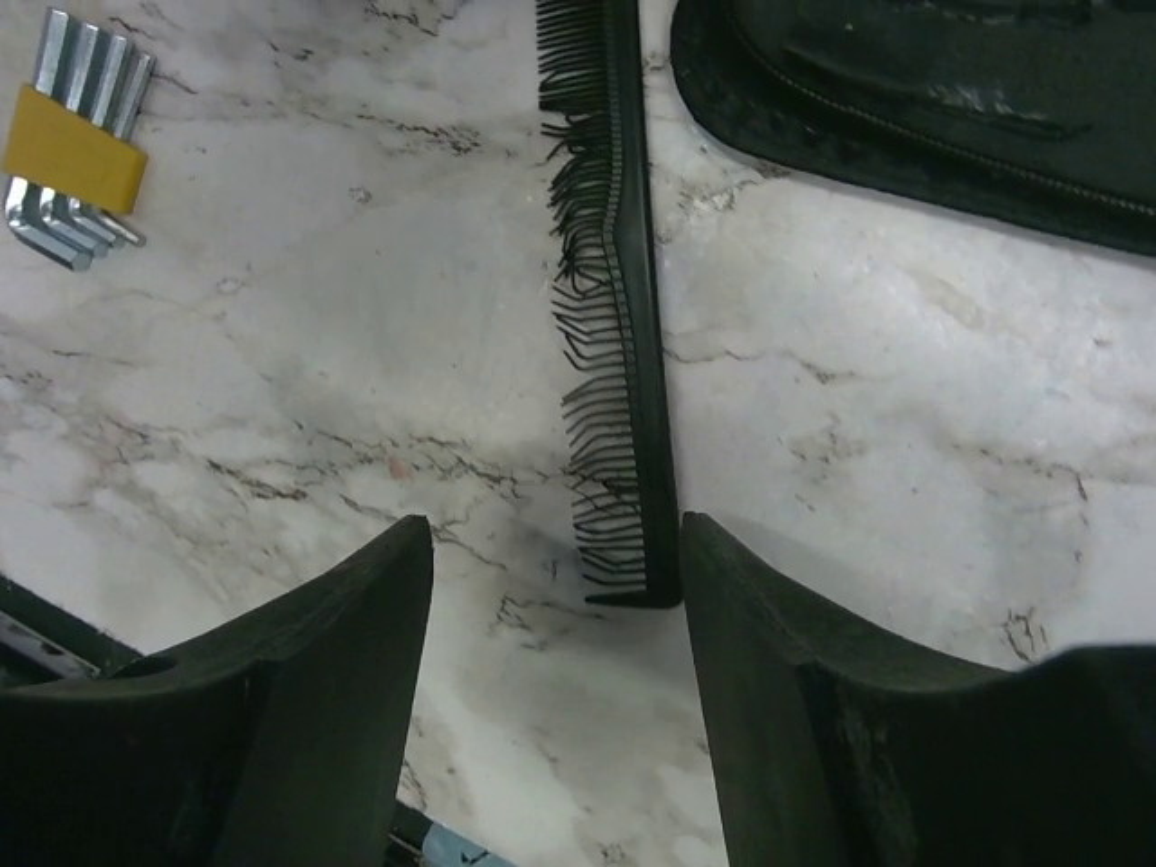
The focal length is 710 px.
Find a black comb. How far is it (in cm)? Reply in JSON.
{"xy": [587, 37], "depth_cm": 15.4}
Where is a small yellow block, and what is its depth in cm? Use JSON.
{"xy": [58, 152], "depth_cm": 17.7}
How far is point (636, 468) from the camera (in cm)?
16.9
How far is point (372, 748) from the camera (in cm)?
10.0
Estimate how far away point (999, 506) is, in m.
0.16
